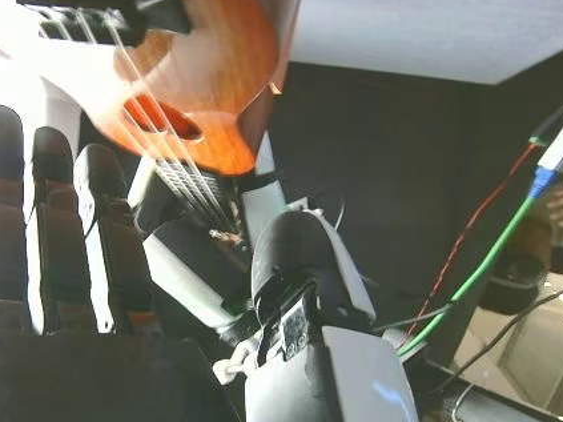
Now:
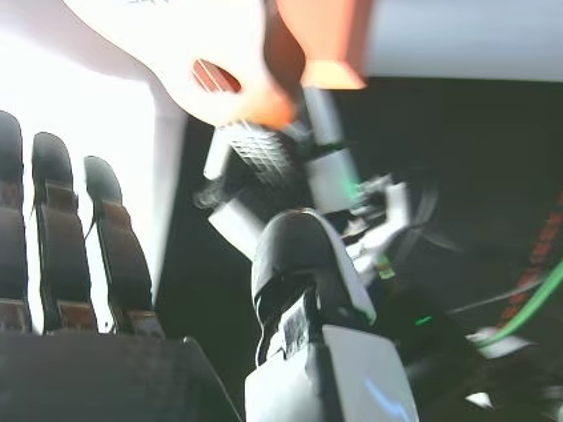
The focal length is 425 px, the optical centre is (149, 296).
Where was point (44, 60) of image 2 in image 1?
out of view
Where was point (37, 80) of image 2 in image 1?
out of view
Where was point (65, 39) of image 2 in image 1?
out of view
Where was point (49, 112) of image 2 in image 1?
out of view
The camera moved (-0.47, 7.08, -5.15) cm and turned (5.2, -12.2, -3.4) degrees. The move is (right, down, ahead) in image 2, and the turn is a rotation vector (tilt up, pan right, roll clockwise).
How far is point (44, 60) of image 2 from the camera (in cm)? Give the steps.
Match in image 1: out of view, so can't triangulate
Depth ≈ 57.2 cm
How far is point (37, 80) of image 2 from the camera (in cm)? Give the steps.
Match in image 1: out of view, so can't triangulate
Depth ≈ 57.3 cm
